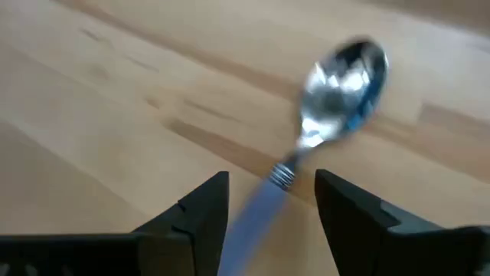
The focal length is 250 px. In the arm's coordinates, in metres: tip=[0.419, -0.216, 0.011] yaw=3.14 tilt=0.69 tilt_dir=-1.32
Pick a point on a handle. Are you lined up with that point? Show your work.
Handle: at (268, 195)
Where the gripper would land, going straight down: (276, 184)
Offset right in the picture ~ -0.004 m
Offset up in the picture ~ -0.005 m
Picture right, in the arm's axes = (cos(yaw), sin(yaw)) = (cos(3.14), sin(3.14)) = (-1.000, 0.002)
Picture up, in the arm's axes = (-sin(yaw), cos(yaw)) = (-0.002, -1.000)
Move = offset right * picture right + offset up * picture up = -0.004 * (-1.000, 0.002) + (-0.005) * (-0.002, -1.000) = (0.004, 0.005) m
New position = tip + move = (0.419, -0.216) + (0.004, 0.005) = (0.423, -0.211) m
Length of the move = sqrt(0.004**2 + 0.005**2) = 0.006 m
Lined up (within 0.02 m)? 0.006 < 0.02, so yes
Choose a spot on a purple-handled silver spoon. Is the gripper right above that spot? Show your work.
Purple-handled silver spoon: at (337, 85)
Where the gripper would land, going straight down: (276, 184)
Offset right in the picture ~ 0.032 m
Offset up in the picture ~ 0.046 m
Picture right, in the arm's axes = (cos(yaw), sin(yaw)) = (cos(3.14), sin(3.14)) = (-1.000, 0.002)
Picture up, in the arm's axes = (-sin(yaw), cos(yaw)) = (-0.002, -1.000)
Move = offset right * picture right + offset up * picture up = 0.032 * (-1.000, 0.002) + 0.046 * (-0.002, -1.000) = (-0.032, -0.046) m
New position = tip + move = (0.419, -0.216) + (-0.032, -0.046) = (0.387, -0.262) m
Length of the move = sqrt((-0.032)**2 + (-0.046)**2) = 0.056 m
Lined up (within 0.02 m)? 0.056 >= 0.02, so no
